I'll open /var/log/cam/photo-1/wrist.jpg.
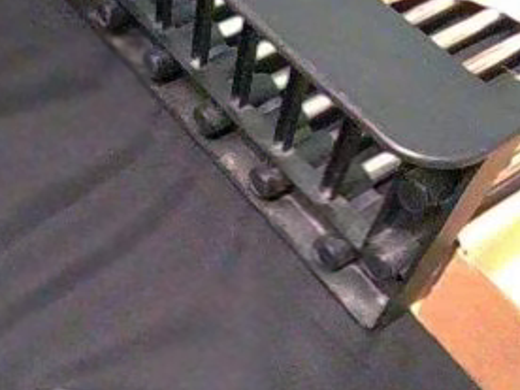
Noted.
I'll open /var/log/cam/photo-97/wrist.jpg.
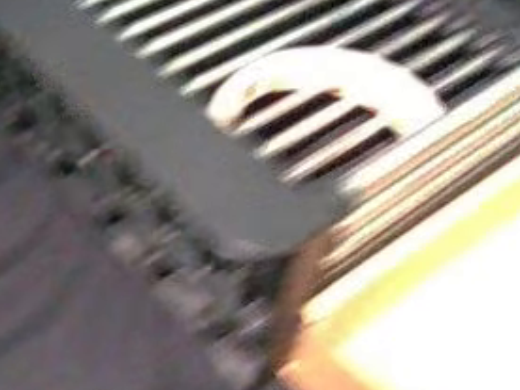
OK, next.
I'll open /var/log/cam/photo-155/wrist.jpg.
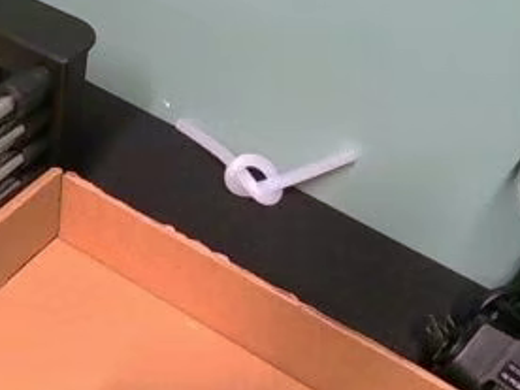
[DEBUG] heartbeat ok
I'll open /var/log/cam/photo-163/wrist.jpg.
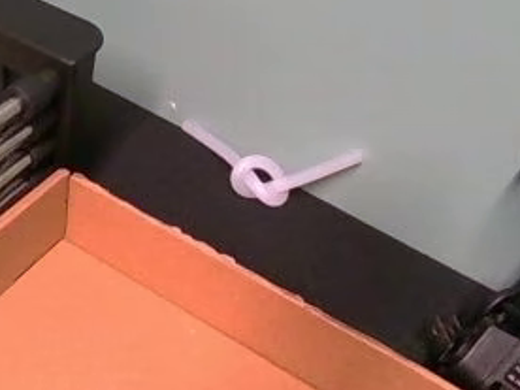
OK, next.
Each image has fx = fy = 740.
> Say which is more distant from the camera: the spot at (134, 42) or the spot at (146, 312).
The more distant is the spot at (134, 42).
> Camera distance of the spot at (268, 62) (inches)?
Close to 14.5 inches.
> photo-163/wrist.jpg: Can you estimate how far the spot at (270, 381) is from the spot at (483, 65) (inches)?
Around 6.1 inches, point to point.
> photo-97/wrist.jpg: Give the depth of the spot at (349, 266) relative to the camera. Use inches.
It's about 9.9 inches away.
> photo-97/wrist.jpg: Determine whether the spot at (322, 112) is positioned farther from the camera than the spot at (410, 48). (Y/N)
N
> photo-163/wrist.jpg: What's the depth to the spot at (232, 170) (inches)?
About 15.0 inches from the camera.
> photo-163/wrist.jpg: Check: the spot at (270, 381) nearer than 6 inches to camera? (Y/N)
N
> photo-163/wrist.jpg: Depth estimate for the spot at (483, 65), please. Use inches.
I'd say 12.5 inches.
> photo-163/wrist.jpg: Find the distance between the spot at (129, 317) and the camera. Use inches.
Depth: 12.2 inches.
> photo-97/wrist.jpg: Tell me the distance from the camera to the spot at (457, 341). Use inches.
About 10.8 inches.
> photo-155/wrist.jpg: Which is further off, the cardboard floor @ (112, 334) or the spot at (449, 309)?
The farther one is the spot at (449, 309).
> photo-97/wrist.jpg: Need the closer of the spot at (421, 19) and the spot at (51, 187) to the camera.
I'd say the spot at (51, 187).
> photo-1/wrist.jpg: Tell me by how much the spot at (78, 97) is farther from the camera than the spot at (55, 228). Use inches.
1.5 inches more distance.
